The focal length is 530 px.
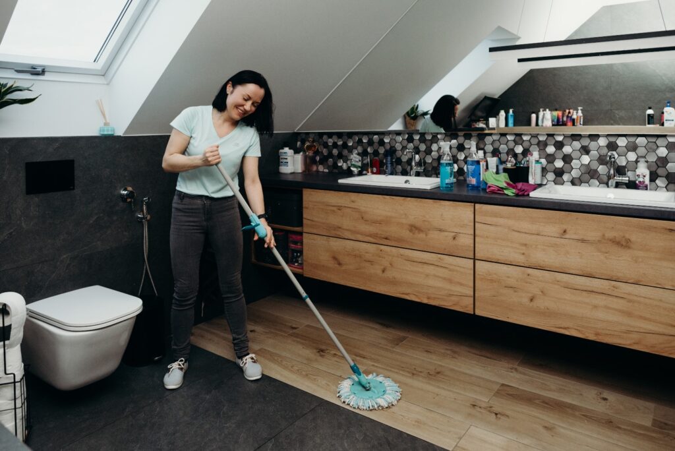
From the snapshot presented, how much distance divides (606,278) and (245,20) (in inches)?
75.7

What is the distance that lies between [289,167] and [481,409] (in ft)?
6.56

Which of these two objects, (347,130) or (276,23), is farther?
(347,130)

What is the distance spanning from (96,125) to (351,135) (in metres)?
1.55

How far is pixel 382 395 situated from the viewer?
87.0 inches

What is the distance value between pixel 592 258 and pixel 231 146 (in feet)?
5.27

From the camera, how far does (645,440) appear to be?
6.32 ft

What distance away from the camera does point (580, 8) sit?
405 cm

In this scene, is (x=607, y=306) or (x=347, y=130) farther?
(x=347, y=130)

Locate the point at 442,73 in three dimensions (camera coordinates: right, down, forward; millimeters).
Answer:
(686, -992, 3436)

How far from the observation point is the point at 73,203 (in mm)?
2512

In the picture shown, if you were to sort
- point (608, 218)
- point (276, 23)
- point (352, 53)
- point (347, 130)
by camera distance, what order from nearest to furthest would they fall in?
point (608, 218)
point (276, 23)
point (352, 53)
point (347, 130)

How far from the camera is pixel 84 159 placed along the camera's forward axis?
2.54 m

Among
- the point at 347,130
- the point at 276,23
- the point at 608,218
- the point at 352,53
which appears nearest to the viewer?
the point at 608,218

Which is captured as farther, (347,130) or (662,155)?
(347,130)

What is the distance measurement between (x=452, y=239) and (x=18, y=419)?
75.4 inches

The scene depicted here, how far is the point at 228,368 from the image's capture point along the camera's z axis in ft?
8.41

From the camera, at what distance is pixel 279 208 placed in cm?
326

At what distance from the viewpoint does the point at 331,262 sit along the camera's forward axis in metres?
3.05

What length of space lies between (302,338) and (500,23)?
232 cm

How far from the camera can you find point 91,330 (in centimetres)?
206

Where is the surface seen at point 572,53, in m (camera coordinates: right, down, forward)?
(1.09, -0.79, 2.43)

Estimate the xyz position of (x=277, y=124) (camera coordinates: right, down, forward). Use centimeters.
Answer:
(-39, -66, 347)
